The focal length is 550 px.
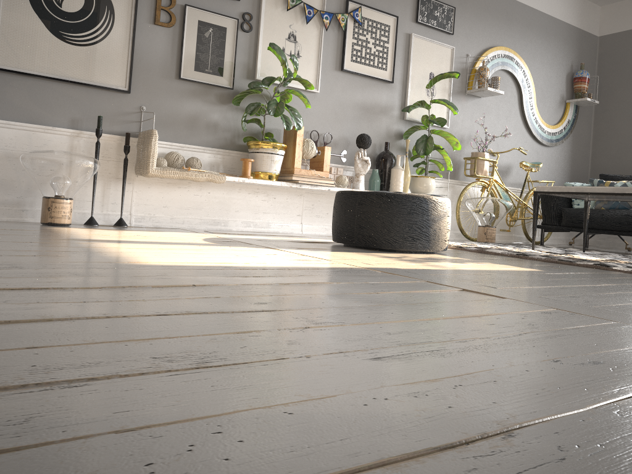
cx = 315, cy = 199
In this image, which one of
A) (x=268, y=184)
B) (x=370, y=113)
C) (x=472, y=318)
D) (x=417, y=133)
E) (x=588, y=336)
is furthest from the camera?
(x=417, y=133)

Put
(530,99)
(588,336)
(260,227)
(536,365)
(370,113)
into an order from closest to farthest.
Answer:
(536,365)
(588,336)
(260,227)
(370,113)
(530,99)

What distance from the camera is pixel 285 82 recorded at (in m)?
3.96

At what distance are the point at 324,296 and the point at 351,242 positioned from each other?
5.99 feet

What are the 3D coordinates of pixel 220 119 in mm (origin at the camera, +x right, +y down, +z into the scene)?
(-705, -593, 4037)

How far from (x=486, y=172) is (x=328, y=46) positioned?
2025mm

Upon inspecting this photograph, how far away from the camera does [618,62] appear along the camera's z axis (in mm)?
6620

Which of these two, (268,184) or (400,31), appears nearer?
(268,184)

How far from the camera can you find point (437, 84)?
5.25m

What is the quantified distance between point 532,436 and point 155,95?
3589 mm

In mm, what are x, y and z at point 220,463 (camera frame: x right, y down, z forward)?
(-80, 222, 458)

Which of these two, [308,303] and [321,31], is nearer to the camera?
[308,303]

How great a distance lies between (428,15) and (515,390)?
4929 millimetres

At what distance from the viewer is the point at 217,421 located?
55 centimetres

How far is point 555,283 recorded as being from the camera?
208 cm

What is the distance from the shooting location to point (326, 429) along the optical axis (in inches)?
21.6

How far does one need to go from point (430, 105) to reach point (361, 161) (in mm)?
934

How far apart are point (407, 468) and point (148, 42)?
12.2 feet

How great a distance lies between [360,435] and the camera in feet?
1.77

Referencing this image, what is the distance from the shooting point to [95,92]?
3542 mm

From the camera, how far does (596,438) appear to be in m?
0.58

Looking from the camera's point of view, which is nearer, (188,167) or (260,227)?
(188,167)

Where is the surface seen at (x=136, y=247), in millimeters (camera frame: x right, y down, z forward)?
(-741, 198, 2248)
